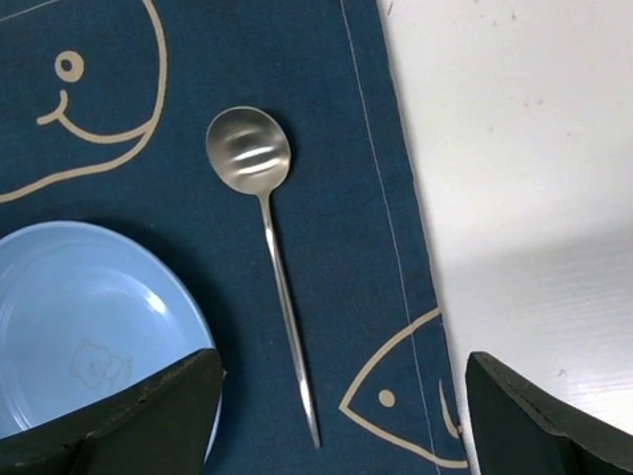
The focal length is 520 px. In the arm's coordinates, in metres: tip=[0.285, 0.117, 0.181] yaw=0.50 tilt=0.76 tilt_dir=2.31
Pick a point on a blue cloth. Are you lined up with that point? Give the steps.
Blue cloth: pixel (88, 91)
Spot straight below the gripper: (414, 291)
Error right in the image ~ -0.208 m
Error up in the image ~ 0.124 m
Image right, in the arm's axes = (cos(yaw), sin(yaw)) = (cos(0.50), sin(0.50)) = (0.878, 0.479)
Image up, in the arm's axes = (-sin(yaw), cos(yaw)) = (-0.479, 0.878)
Move = error right * image right + error up * image up = -0.208 * (0.878, 0.479) + 0.124 * (-0.479, 0.878) = (-0.242, 0.009) m
Goal = tip + move = (0.285, 0.117) + (-0.242, 0.009) = (0.043, 0.126) m
Length of the move = sqrt((-0.242)**2 + 0.009**2) = 0.242 m
Lined up (within 0.02 m)? 0.242 >= 0.02, so no
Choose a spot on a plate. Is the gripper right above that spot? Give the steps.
Plate: pixel (67, 314)
Spot straight below the gripper: (414, 291)
Error right in the image ~ -0.235 m
Error up in the image ~ -0.021 m
Image right, in the arm's axes = (cos(yaw), sin(yaw)) = (cos(0.50), sin(0.50)) = (0.878, 0.479)
Image up, in the arm's axes = (-sin(yaw), cos(yaw)) = (-0.479, 0.878)
Move = error right * image right + error up * image up = -0.235 * (0.878, 0.479) + (-0.021) * (-0.479, 0.878) = (-0.196, -0.131) m
Goal = tip + move = (0.285, 0.117) + (-0.196, -0.131) = (0.089, -0.014) m
Length of the move = sqrt((-0.196)**2 + (-0.131)**2) = 0.236 m
Lined up (within 0.02 m)? 0.236 >= 0.02, so no
